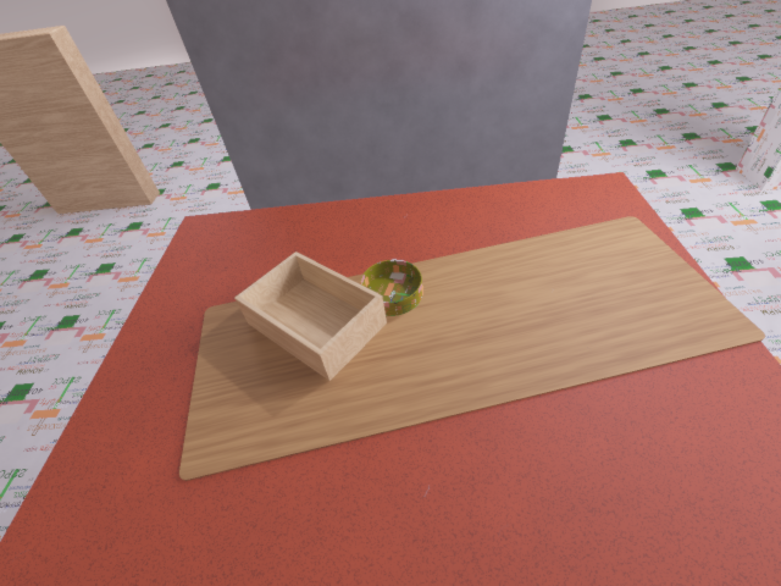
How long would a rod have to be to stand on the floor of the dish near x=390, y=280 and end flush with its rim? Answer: ~2.1 cm
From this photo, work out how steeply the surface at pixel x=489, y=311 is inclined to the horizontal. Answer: ~0°
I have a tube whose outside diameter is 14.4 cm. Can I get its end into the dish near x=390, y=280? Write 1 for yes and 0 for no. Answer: 0
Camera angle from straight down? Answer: ~45°
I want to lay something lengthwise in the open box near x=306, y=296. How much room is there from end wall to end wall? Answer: ~13.0 cm
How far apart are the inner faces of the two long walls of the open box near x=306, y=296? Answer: ~8.5 cm
